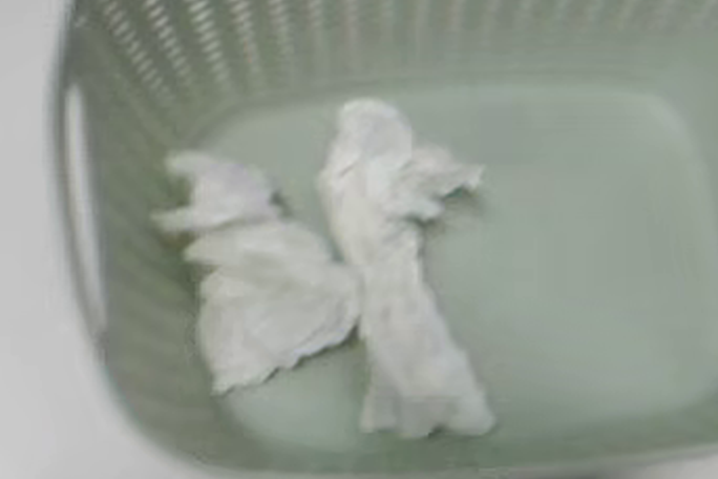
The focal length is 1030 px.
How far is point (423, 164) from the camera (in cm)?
35.6
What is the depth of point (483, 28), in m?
0.352
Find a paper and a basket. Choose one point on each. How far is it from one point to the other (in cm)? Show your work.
Paper: pixel (385, 183), depth ≈ 35.2 cm
Basket: pixel (683, 272), depth ≈ 36.1 cm
Gap in the image plane ≈ 10.8 cm
Depth gap = 36.1 − 35.2 = 0.9 cm
Distance = √(gap in the image plane² + depth gap²) = √(10.8² + 0.9²) = 10.8 cm
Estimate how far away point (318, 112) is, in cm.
36.9
